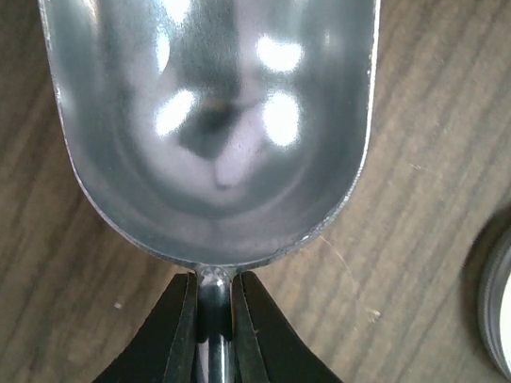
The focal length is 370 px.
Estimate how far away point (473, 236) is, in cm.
13.4
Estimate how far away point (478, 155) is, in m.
0.13
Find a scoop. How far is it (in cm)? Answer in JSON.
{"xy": [212, 55], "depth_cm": 11.8}
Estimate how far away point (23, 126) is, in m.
0.12
